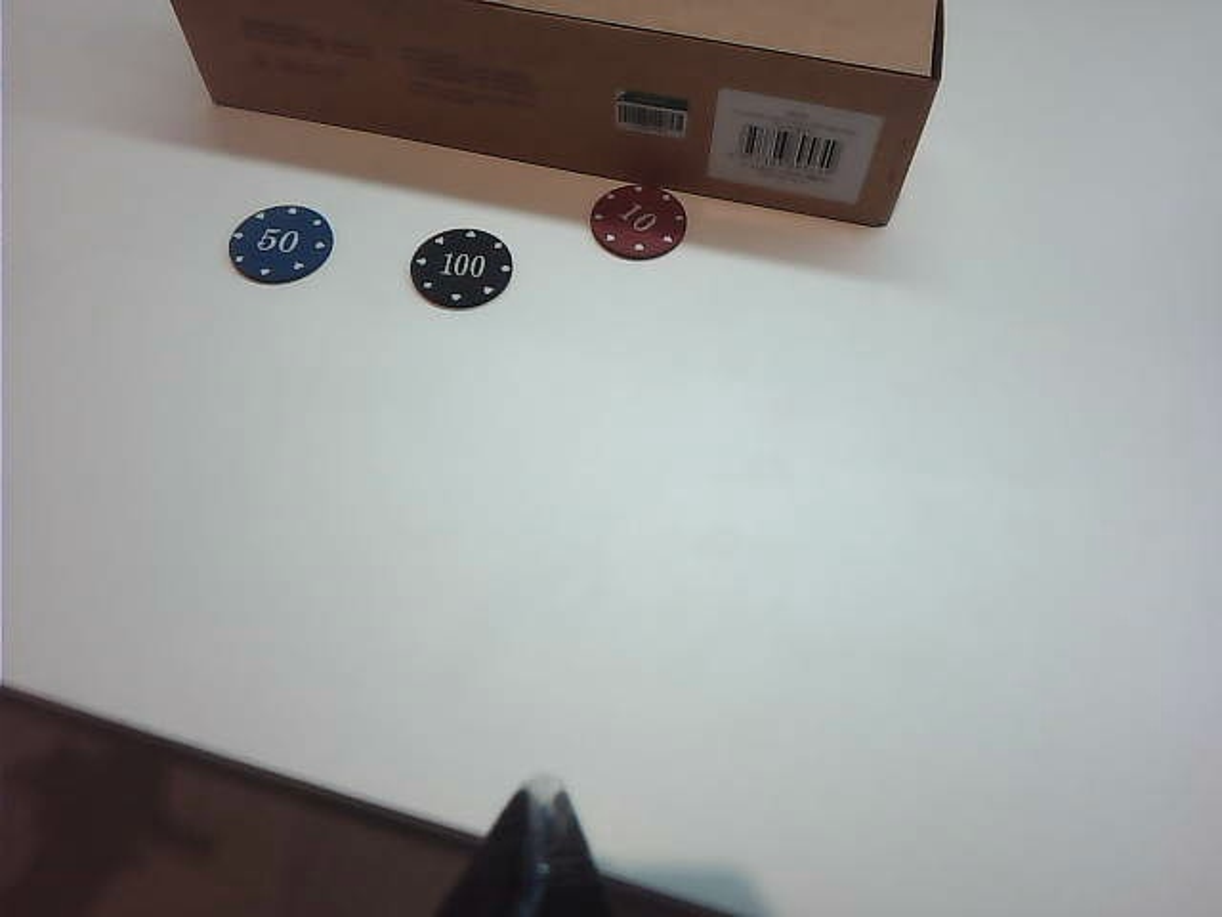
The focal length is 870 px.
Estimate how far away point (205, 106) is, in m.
0.38
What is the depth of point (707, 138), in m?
0.33
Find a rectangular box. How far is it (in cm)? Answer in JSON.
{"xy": [554, 86], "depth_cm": 32.8}
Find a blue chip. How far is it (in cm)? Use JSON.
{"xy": [281, 245], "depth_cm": 33.4}
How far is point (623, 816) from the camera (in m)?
0.23
